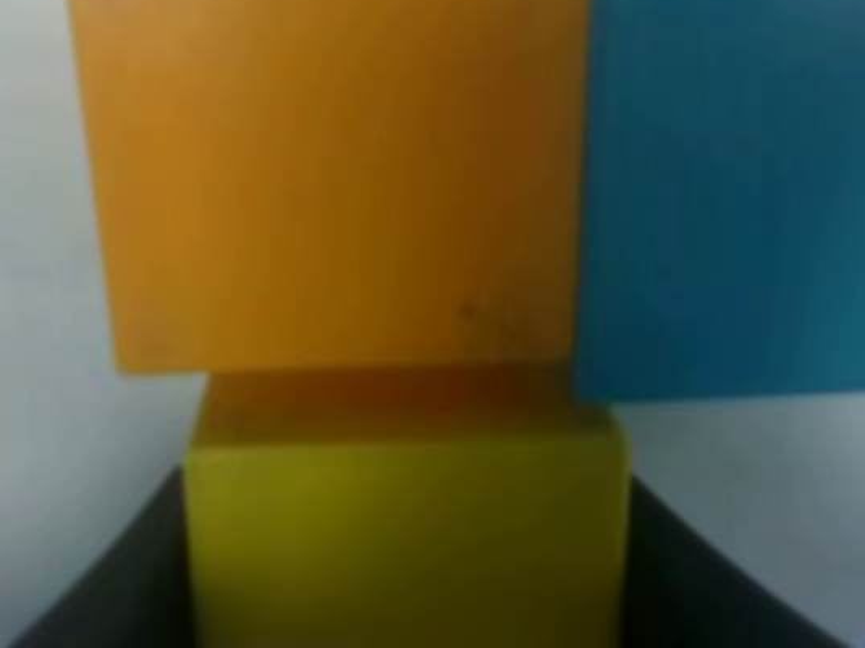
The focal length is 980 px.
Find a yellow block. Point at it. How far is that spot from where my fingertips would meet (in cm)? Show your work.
Where the fingertips would meet: pixel (371, 506), depth: about 12.0 cm
Yellow block: pixel (405, 542), depth: about 10.6 cm
Ahead = object depth - fingertip depth = 10.6 - 12.0 = -1.4 cm
Right of the fingertips: about 0.3 cm
Down from the fingertips: about 0.0 cm
Total distance = sqrt(ahead^2 + right^2 + down^2) = sqrt((-1.4)^2 + 0.3^2 + 0.0^2) = 1.4 cm
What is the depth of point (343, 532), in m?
0.106
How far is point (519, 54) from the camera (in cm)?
9.1
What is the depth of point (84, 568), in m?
0.109
